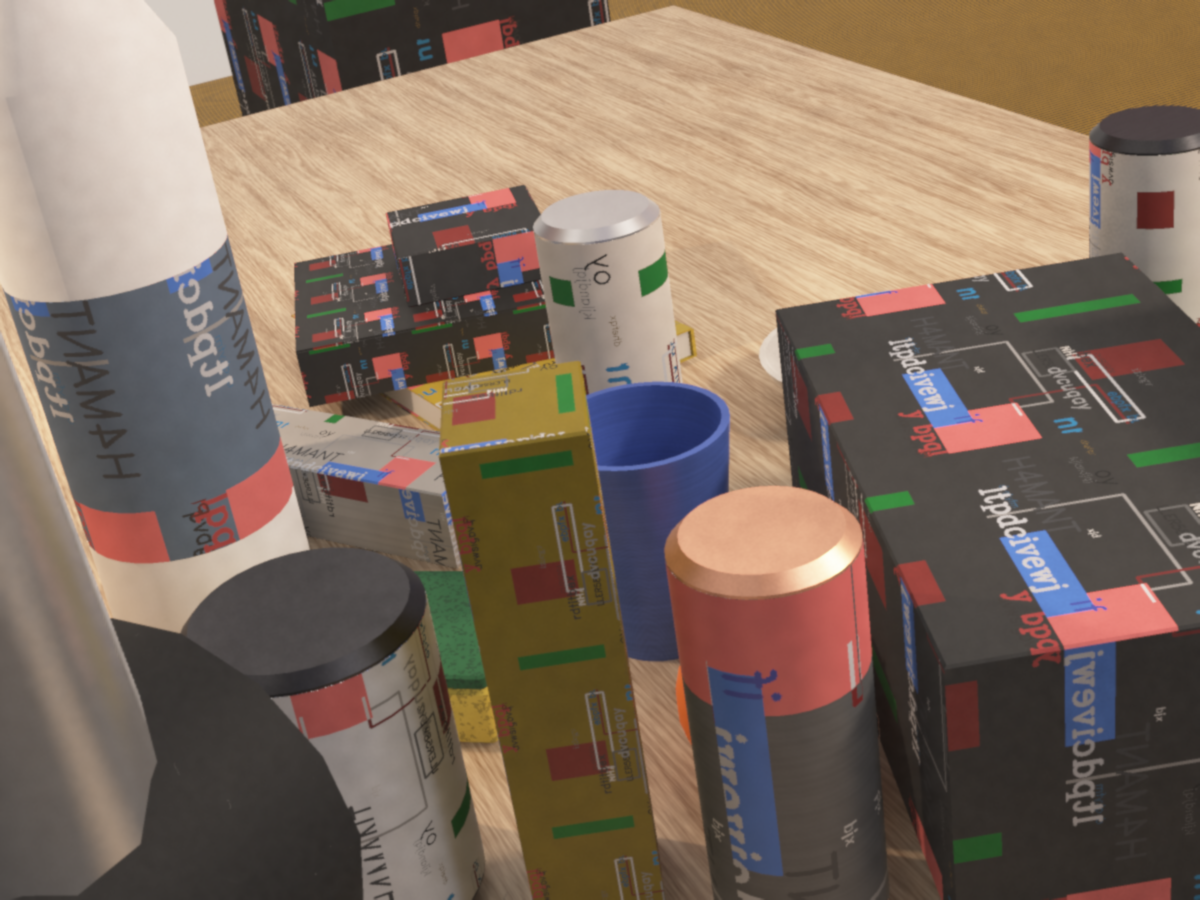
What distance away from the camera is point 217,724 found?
35.1 cm

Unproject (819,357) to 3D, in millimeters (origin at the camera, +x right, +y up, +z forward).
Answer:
(81, 34, 604)

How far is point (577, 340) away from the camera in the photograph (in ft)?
2.235

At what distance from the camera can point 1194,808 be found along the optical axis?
0.460 metres

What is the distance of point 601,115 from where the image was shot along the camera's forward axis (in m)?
1.261

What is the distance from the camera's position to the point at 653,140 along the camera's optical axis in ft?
3.896

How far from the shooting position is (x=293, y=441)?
0.748 metres

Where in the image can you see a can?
(780, 695)

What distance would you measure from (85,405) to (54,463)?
238 mm

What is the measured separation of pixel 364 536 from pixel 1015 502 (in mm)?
322

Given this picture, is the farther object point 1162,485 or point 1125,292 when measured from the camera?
point 1125,292

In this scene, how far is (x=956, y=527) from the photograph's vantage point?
1.605 feet

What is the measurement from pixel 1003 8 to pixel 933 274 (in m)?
3.773

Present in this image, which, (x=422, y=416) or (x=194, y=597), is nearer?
(x=194, y=597)

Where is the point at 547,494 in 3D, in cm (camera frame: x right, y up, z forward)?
(-1.4, -1.1, 42.3)

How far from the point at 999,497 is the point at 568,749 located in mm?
153

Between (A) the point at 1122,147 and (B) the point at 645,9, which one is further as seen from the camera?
(B) the point at 645,9

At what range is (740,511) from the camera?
0.448 m
